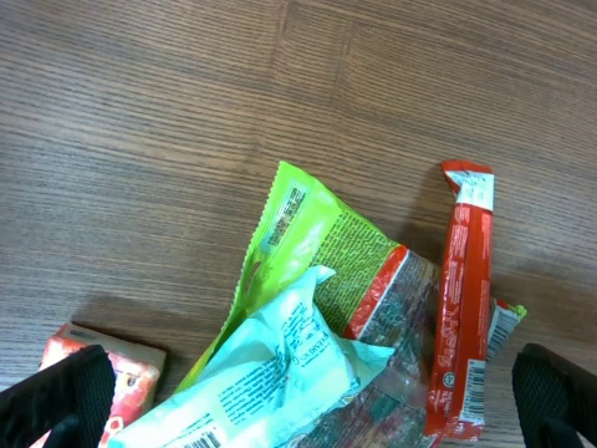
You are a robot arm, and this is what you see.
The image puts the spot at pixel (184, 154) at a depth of 0.211 metres.
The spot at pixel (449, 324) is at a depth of 0.211 metres.
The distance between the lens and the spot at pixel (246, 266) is 0.203 metres.
